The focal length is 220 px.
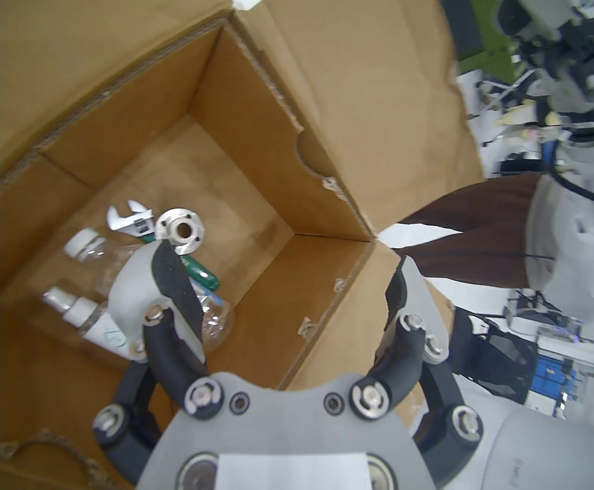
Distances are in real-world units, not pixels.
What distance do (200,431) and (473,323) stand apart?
6.986ft

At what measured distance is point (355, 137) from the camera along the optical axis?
0.196 metres

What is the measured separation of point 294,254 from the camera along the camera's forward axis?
12.06 inches

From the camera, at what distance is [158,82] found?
15.1cm

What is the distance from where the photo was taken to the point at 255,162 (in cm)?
25.6

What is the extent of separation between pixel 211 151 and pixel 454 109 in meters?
0.269

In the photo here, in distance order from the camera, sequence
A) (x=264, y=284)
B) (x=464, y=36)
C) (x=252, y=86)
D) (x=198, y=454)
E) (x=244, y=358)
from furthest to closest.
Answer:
(x=464, y=36) → (x=264, y=284) → (x=244, y=358) → (x=252, y=86) → (x=198, y=454)

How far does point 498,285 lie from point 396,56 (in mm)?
804

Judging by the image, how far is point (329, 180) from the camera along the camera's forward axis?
0.670 feet

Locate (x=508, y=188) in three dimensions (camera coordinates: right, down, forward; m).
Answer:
(0.692, -0.188, 0.654)

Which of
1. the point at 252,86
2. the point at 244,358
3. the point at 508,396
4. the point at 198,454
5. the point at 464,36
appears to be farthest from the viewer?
the point at 508,396

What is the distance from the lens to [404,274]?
110 mm

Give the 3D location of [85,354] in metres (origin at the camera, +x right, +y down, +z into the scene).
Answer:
(-0.222, 0.116, 0.227)

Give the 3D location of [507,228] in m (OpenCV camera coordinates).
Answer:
(0.663, -0.058, 0.633)

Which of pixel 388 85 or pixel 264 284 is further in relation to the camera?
pixel 264 284

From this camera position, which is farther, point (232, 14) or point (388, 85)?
point (388, 85)

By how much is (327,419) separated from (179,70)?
22.4 cm

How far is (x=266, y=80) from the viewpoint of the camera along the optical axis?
0.165m

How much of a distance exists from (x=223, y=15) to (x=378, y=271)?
0.245 m

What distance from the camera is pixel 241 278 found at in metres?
0.313

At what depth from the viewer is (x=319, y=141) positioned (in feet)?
0.610

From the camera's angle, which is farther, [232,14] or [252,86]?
[252,86]

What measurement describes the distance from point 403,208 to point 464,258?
71.2cm
